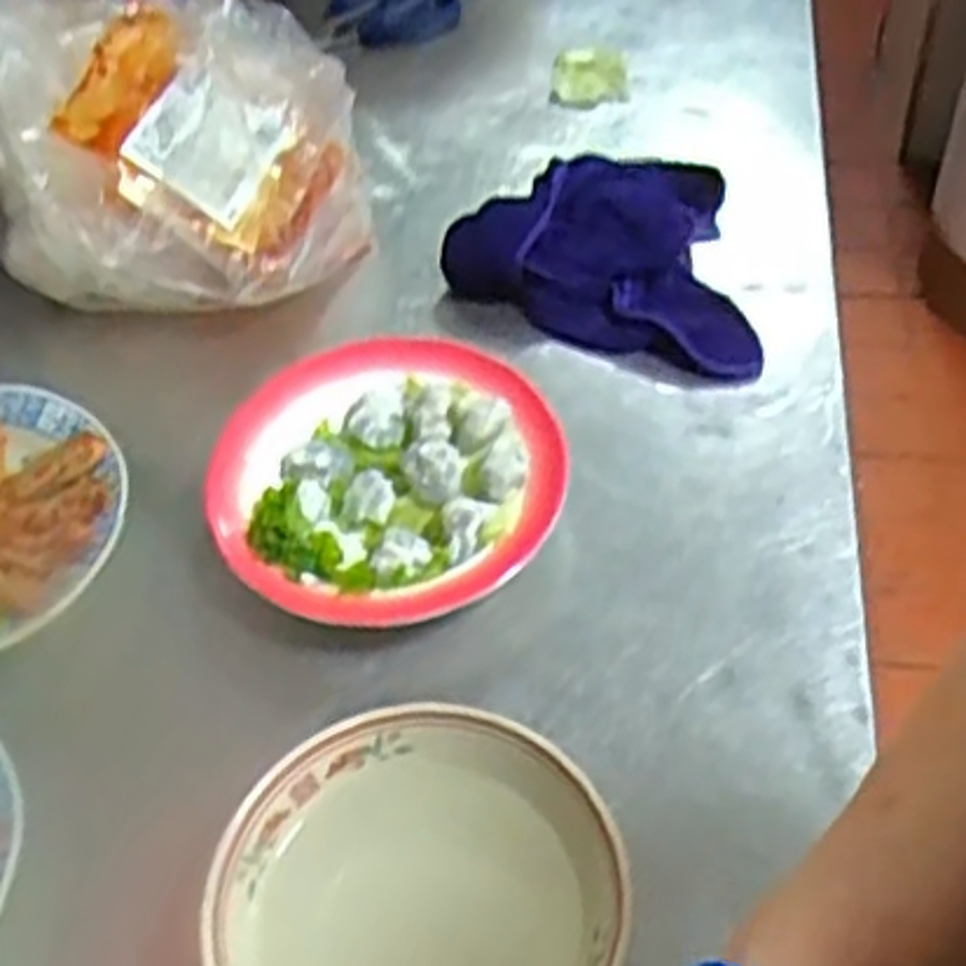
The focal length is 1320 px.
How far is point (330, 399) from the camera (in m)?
0.615
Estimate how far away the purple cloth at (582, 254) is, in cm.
75.6
